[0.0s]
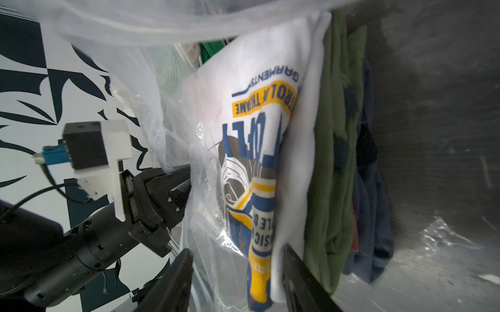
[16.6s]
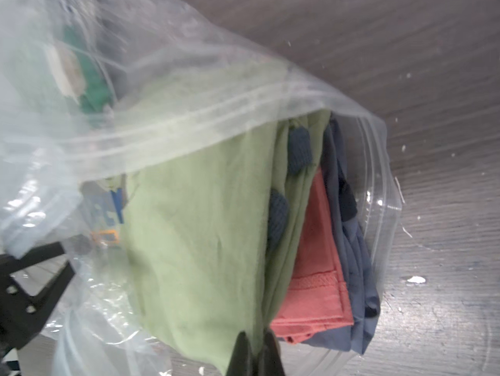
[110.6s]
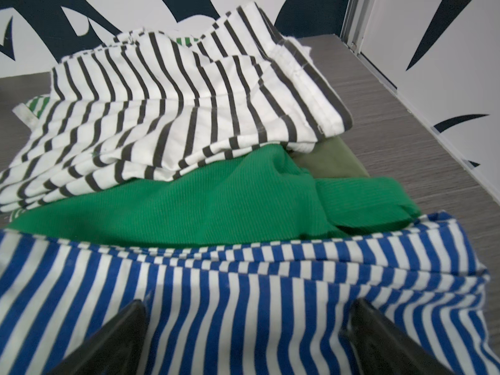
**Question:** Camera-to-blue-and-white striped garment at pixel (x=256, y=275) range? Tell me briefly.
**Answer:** It's 0.103 m away.

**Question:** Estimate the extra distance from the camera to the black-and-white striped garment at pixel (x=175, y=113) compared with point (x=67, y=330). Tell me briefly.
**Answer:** 0.102 m.

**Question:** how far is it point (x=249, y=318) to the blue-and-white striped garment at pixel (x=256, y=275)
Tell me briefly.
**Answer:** About 0.017 m apart.

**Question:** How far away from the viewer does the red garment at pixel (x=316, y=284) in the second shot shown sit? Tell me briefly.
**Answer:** Close to 0.135 m.

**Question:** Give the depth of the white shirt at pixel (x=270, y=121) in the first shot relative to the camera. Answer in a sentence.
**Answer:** The camera is 0.091 m from the white shirt at pixel (x=270, y=121) in the first shot.

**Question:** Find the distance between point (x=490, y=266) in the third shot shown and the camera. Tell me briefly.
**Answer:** I'd estimate 0.140 m.

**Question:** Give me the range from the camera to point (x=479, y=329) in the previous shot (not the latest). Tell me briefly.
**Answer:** It's about 0.144 m away.

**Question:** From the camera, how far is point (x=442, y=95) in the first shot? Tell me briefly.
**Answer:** Looks like 0.102 m.

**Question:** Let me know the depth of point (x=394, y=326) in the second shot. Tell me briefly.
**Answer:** Point (x=394, y=326) in the second shot sits about 0.169 m away.

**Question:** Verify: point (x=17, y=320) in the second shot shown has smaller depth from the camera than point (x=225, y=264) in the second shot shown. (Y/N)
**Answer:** N

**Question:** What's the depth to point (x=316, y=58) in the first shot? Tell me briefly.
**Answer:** That's 0.094 m.

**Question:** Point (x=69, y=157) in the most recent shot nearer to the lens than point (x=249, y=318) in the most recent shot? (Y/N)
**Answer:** N

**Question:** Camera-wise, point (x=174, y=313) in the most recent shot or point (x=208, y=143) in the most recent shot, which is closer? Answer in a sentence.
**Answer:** The closer one is point (x=174, y=313) in the most recent shot.

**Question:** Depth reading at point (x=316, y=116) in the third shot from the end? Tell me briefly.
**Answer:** It's about 0.094 m away.

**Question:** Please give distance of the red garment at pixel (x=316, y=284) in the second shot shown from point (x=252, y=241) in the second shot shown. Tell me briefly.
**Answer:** Somewhere around 0.056 m.

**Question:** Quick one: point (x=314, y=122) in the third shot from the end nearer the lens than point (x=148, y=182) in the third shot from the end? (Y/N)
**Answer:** Y

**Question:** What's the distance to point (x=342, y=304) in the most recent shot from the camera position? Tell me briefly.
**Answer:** 0.095 m from the camera.

